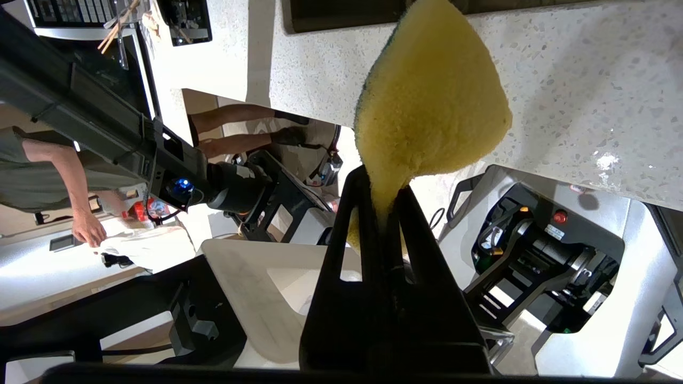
depth check: the point at <256, 314> vs the point at <529, 281>, which is farther
Use a full sentence. Answer: Out of the point at <256, 314> and the point at <529, 281>, the one further from the camera is the point at <529, 281>.
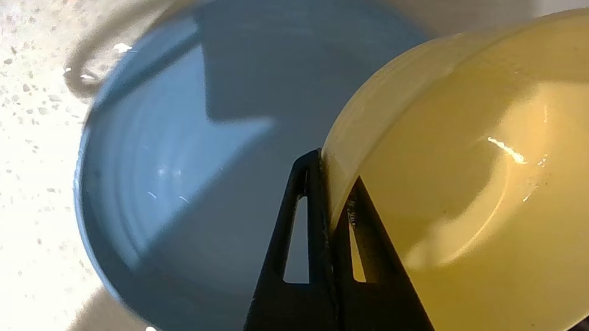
depth check: the point at <471, 78> vs the point at <17, 206>, which is farther
Use a full sentence. Answer: Out of the point at <471, 78> and the point at <17, 206>, the one further from the camera is the point at <17, 206>.
